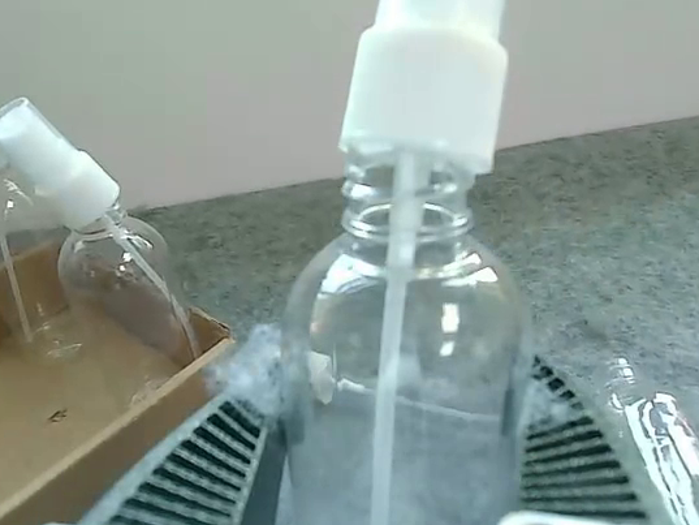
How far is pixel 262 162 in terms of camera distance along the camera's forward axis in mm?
438

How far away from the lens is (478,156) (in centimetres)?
8.5

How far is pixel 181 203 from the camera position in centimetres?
43.7

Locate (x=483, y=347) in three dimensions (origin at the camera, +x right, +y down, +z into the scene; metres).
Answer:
(0.020, 0.013, 0.089)

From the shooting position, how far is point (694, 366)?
269 mm

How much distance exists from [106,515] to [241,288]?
269 millimetres

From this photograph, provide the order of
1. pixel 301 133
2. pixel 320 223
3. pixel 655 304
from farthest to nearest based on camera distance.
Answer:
pixel 301 133, pixel 320 223, pixel 655 304

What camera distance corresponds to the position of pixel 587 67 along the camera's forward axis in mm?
462

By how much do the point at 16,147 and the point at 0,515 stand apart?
4.54 inches

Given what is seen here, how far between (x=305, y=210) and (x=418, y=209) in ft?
1.100

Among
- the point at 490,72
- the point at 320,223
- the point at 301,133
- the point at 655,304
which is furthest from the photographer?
the point at 301,133

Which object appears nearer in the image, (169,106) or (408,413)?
(408,413)

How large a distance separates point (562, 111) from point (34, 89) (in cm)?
38.4

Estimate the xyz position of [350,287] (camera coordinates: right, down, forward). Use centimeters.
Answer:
(0.0, 0.4, 8.8)

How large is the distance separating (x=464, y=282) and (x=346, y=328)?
19 millimetres

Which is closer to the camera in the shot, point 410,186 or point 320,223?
point 410,186

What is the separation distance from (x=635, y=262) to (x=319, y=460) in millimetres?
299

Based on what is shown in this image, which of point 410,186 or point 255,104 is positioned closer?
point 410,186

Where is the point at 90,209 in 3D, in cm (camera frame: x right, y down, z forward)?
(-8.8, -1.8, 19.9)

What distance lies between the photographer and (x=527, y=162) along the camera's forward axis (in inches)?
17.80

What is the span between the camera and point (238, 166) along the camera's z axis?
17.14 inches

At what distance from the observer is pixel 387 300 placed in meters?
0.085

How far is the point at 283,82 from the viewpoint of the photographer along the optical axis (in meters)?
0.413
